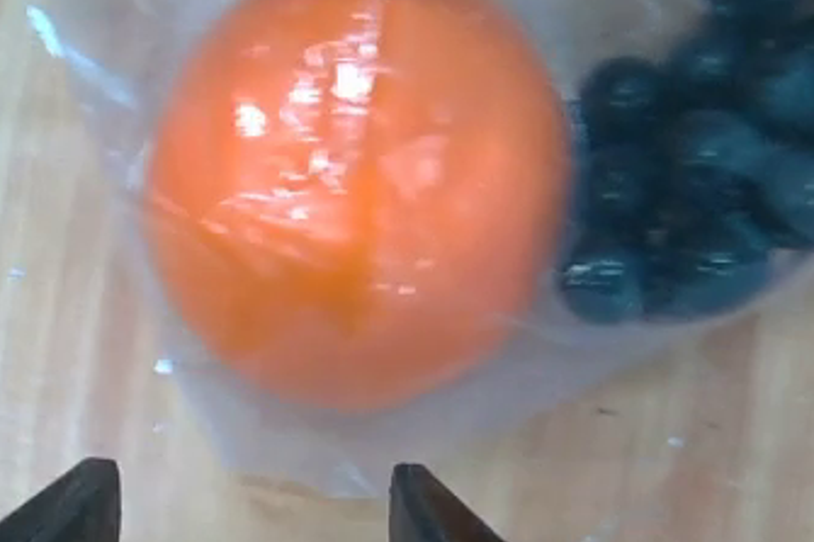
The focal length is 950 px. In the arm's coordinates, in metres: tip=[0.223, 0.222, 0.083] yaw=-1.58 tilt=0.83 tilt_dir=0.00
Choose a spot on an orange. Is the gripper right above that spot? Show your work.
Orange: pixel (355, 188)
Spot straight below the gripper: (266, 436)
Gap right in the picture ≈ 0.018 m
Gap up in the picture ≈ 0.049 m
Picture right, in the arm's axes = (cos(yaw), sin(yaw)) = (cos(-1.58), sin(-1.58)) = (-0.009, -1.000)
Picture up, in the arm's axes = (-sin(yaw), cos(yaw)) = (1.000, -0.009)
Move = gap right × picture right + gap up × picture up = 0.018 × (-0.009, -1.000) + 0.049 × (1.000, -0.009) = (0.049, -0.018) m
Target = tip + move = (0.223, 0.222) + (0.049, -0.018) = (0.272, 0.204) m
Length of the move = √(0.049² + (-0.018)²) = 0.052 m
Lined up (within 0.02 m)? 0.052 ≥ 0.02, so no
